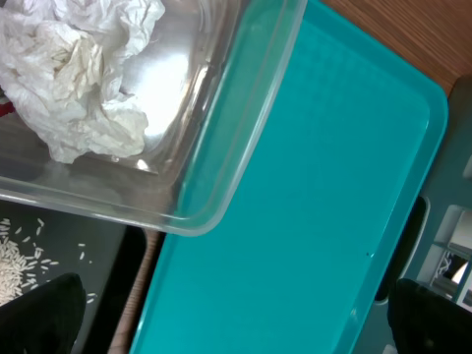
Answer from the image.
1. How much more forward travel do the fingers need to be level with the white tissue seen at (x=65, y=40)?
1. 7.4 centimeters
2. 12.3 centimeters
2.
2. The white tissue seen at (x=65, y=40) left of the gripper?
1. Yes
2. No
1.
